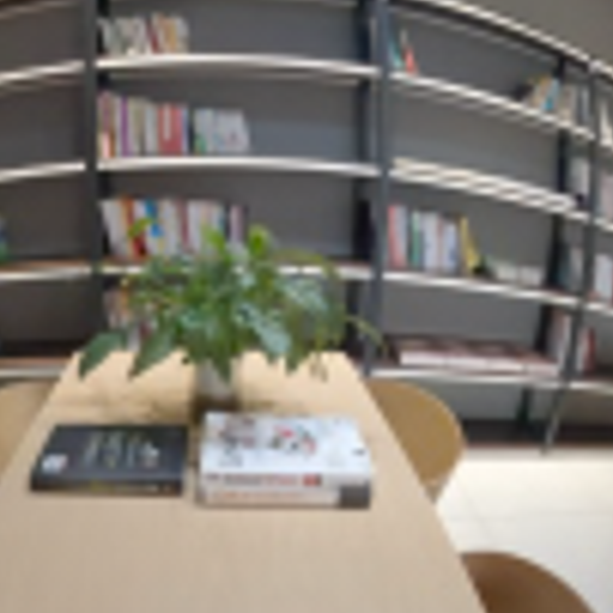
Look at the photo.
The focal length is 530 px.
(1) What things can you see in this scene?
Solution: A plant, books, a table, chairs and bookshelves.
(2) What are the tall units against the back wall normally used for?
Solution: They are normally used for storing and displaying books.
(3) Judge whether the long light wooden table @ [197, 609] lies more than 0.34 metres away from the camera.
Solution: yes
(4) Is the green potted plant @ [239, 306] further back in the scene than the spot at [245, 88]?
Solution: no
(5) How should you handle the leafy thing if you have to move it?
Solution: Hold it by its container, keep it upright and avoid crushing the leaves.
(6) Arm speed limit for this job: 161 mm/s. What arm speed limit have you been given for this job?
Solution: My arm speed limit for this job is 161 mm/s.
